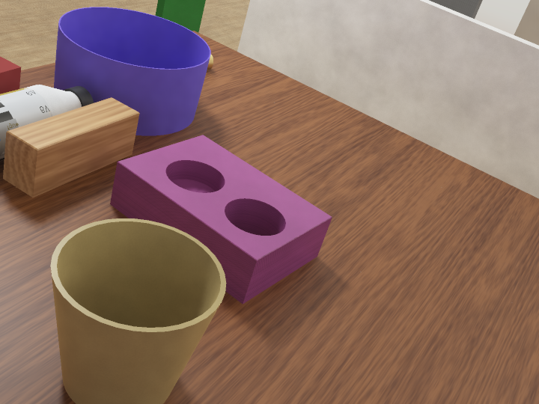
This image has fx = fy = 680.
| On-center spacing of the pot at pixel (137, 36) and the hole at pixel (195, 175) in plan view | 8.0 inches |
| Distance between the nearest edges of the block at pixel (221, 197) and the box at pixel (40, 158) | 1.6 inches |
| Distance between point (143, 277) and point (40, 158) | 6.1 inches |
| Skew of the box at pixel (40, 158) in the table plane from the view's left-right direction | 59° |
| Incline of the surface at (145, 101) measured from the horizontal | 88° |
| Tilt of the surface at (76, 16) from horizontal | 89° |
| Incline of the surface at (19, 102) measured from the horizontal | 19° |
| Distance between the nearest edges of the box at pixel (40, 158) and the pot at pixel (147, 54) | 0.7 inches |
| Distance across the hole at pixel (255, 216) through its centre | 1.8 inches |
